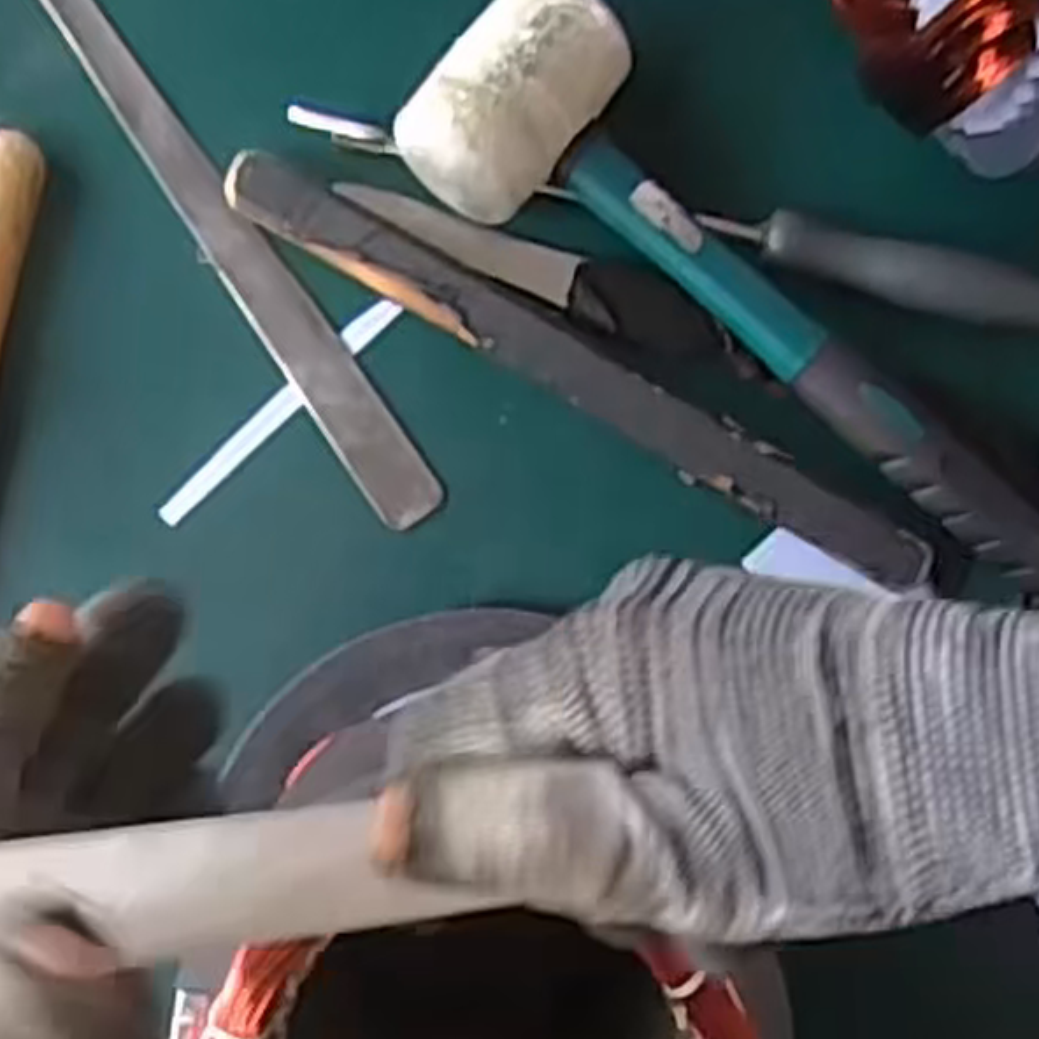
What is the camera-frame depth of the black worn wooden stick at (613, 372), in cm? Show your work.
Edge pixels: (230, 163), (933, 577)
Real size parallel to the image plane ≈ 27.6 cm
Size in the image = √((933 - 230)² + (577 - 163)²) = 816 px
Focal length ≈ 1350 px
Distance from the camera = focal length × real size / size in the image = 1350 × 27.6 / 816 = 45.7 cm
